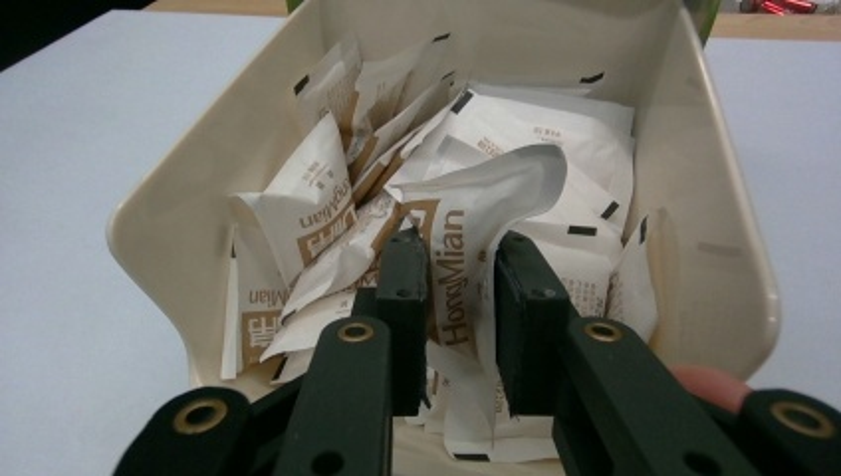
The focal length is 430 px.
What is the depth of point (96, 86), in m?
0.397
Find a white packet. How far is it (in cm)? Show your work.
Position in the image: (304, 213)
Opposite edges: (281, 168), (340, 233)
Span in the image = √((340 - 281)² + (233 - 168)²) = 88 px
Real span ≈ 3.2 cm
Depth = focal length · real span / span in the image = 430 · 3.2 / 88 = 15.6 cm
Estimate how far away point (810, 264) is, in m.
0.201
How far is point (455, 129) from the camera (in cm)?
15.7
